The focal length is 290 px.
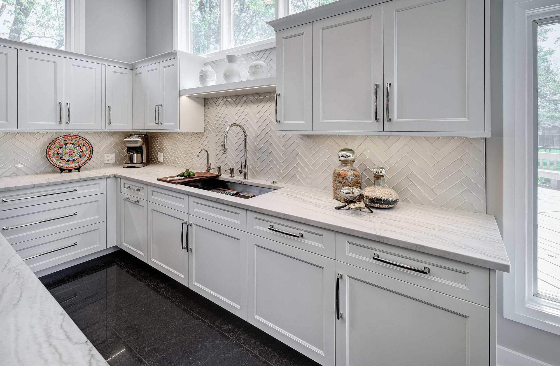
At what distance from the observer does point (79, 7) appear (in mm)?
3297

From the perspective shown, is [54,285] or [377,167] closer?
[377,167]

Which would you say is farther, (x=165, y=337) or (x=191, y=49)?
(x=191, y=49)

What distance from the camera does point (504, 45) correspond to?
1.60 meters

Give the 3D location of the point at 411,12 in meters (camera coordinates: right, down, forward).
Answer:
(0.70, -0.90, 1.55)

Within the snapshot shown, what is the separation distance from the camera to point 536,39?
1.58 metres

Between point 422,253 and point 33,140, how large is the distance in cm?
385

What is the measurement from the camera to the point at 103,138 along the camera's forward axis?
366 centimetres

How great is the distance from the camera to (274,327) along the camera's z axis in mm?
1845

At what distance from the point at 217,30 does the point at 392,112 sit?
7.84 ft

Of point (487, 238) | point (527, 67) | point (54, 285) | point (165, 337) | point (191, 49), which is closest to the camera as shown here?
point (487, 238)

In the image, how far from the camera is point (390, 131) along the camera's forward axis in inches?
65.6

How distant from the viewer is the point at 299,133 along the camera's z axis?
2.10 meters

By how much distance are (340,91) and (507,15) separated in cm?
95

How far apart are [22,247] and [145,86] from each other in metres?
2.01

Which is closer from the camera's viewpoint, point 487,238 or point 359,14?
point 487,238

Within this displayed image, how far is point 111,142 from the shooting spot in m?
3.76

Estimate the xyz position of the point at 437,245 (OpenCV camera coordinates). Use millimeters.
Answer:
(661, 262, 1227)

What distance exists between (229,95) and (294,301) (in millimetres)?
2036

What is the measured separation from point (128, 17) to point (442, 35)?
385cm

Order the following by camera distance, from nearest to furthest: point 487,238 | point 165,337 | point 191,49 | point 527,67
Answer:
point 487,238
point 527,67
point 165,337
point 191,49

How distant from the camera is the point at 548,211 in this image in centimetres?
163

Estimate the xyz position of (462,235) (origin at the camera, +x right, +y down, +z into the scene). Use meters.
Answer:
(0.85, 0.24, 1.35)
